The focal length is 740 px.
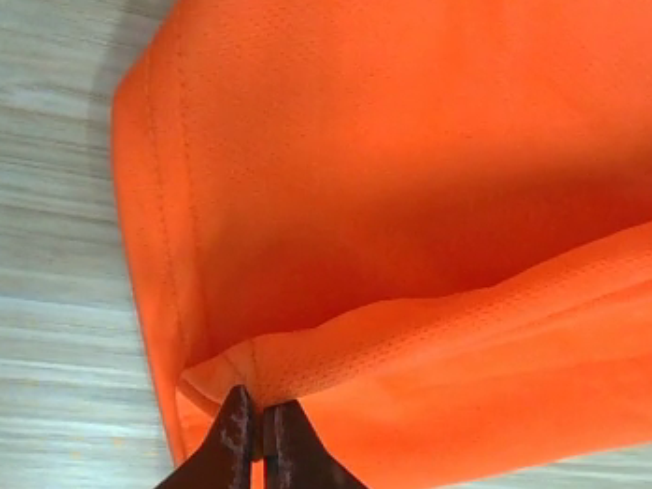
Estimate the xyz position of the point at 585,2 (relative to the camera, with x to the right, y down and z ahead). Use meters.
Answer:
(0.060, -0.055, 0.179)

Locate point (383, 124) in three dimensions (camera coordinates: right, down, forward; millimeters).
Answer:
(13, -28, 176)

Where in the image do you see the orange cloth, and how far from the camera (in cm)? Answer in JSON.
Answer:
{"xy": [522, 150], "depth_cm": 18.9}

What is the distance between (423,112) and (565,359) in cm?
9.0

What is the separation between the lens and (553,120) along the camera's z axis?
0.188 m

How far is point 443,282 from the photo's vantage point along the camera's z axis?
0.633 feet

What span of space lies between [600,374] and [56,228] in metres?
0.163

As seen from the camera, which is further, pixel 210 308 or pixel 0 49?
pixel 210 308

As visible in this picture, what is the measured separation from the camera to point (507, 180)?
190 mm

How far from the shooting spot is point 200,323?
17.7 centimetres

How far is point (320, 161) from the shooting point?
17.5 centimetres

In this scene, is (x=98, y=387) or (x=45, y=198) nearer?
(x=45, y=198)

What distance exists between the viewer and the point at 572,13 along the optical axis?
0.587 feet

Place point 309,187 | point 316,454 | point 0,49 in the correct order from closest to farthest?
point 316,454
point 0,49
point 309,187

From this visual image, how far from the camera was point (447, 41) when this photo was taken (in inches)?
6.78

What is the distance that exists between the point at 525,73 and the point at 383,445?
10.8 centimetres

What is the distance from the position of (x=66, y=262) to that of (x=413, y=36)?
94mm

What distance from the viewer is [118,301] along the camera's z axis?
0.177m
